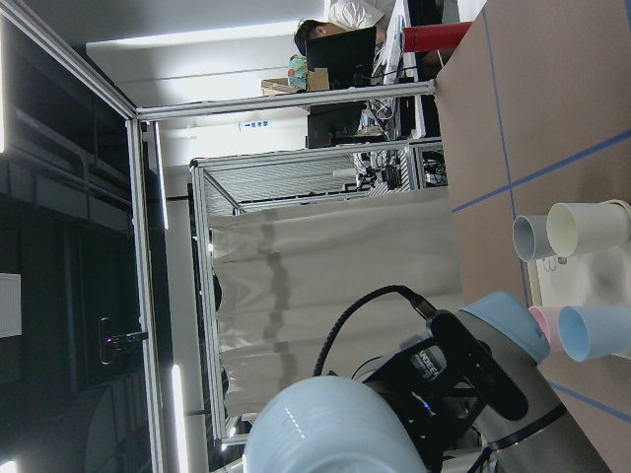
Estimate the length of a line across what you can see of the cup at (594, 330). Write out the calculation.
Actual size ≈ 6.8 cm
Edges: (594, 306), (594, 358)
Size in pixels = 358 - 306 = 52 px
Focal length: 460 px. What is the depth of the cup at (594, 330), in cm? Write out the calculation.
Distance from the camera = focal length * actual size / size in pixels = 460 * 6.8 / 52 = 60.2 cm
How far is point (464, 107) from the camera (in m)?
1.172
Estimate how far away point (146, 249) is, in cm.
131.5
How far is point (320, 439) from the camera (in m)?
0.247
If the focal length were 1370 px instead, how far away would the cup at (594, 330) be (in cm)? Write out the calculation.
Distance from the camera = focal length * actual size / size in pixels = 1370 * 6.8 / 52 = 179.2 cm
